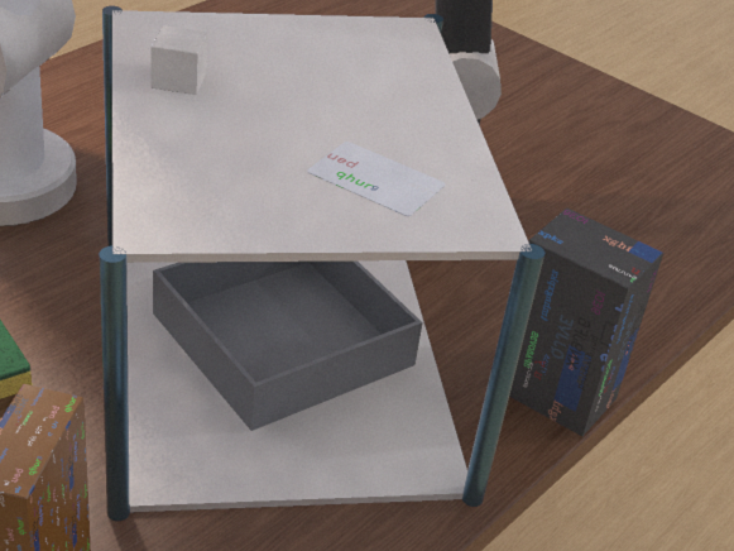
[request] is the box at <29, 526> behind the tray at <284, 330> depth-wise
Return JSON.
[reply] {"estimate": false}
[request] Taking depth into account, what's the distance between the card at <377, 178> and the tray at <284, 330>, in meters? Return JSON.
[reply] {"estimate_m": 0.266}
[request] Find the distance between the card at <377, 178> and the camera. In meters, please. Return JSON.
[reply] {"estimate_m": 0.900}
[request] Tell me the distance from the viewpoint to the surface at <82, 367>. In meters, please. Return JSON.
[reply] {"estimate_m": 1.072}
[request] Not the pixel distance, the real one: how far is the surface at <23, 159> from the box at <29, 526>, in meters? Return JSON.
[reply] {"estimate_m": 0.555}
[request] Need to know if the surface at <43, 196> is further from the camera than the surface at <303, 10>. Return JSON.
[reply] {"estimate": false}
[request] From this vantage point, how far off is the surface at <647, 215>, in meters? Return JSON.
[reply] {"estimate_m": 1.355}
